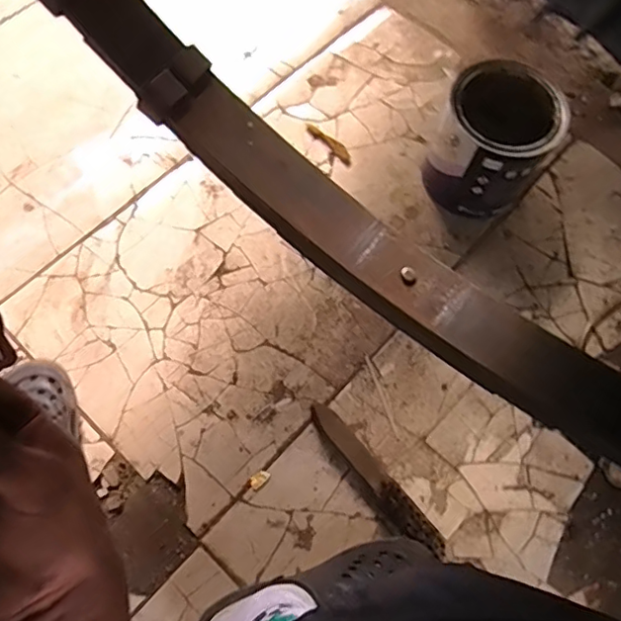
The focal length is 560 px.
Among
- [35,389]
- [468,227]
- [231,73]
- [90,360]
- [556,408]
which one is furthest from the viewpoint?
[231,73]

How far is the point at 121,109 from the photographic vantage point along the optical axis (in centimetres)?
86.5

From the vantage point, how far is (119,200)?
0.809 metres

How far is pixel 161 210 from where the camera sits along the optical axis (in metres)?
0.806

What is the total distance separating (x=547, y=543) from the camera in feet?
2.198

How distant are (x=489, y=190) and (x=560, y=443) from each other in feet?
1.118

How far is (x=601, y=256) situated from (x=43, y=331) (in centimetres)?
77.1

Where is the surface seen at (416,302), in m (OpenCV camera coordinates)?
(0.095, -0.008, 0.504)

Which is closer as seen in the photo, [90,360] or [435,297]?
[435,297]

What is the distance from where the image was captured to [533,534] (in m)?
0.671

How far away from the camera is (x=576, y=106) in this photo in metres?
0.891

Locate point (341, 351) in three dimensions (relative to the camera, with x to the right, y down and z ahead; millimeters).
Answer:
(41, 54, 742)

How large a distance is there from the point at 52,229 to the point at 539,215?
0.695 metres

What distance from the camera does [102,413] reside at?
0.696 m

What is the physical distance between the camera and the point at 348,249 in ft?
1.684

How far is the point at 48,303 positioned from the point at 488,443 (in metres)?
0.597

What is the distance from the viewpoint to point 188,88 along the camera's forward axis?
19.77 inches

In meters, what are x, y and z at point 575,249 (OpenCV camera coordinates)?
(0.378, -0.087, 0.804)

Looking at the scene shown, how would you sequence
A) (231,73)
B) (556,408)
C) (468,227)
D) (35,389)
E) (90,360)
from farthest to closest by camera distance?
(231,73)
(468,227)
(90,360)
(35,389)
(556,408)

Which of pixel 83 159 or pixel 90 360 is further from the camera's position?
pixel 83 159

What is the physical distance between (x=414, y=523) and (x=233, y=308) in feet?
1.155

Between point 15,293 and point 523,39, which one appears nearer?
point 15,293

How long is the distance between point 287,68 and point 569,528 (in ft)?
2.567
